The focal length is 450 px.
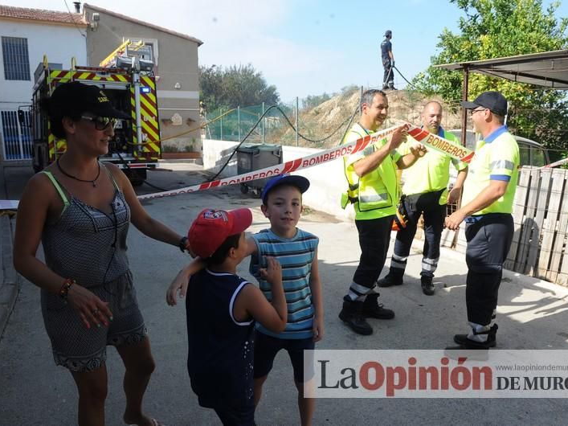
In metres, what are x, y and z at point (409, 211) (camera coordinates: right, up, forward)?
(1.32, 0.01, 4.74)

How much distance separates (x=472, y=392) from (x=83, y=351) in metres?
2.39

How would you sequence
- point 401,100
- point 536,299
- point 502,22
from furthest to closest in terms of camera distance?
point 401,100 → point 502,22 → point 536,299

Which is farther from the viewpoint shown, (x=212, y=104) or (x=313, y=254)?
(x=212, y=104)

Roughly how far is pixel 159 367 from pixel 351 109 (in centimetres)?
1766

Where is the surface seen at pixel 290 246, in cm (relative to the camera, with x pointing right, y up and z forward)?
(3, -17, 225)

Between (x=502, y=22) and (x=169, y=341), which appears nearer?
(x=169, y=341)

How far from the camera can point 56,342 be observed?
198 cm

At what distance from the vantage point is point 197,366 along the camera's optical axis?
6.09 feet

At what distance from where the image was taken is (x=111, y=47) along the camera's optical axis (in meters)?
24.1

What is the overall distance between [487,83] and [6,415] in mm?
12651

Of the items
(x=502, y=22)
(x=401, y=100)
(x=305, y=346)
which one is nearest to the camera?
(x=305, y=346)

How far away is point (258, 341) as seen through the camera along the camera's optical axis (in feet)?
7.65

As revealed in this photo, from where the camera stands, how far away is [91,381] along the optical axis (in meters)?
2.02

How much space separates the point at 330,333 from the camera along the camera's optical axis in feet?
12.4

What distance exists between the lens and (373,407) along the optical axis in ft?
9.23

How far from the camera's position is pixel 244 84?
49.9 meters

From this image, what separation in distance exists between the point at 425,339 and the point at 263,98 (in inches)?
1985

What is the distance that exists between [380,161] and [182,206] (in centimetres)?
740

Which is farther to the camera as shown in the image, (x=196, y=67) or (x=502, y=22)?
(x=196, y=67)

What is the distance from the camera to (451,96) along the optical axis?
45.4 ft

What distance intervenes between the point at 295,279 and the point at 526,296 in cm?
338

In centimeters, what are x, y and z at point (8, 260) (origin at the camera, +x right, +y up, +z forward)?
(-325, -56, 537)
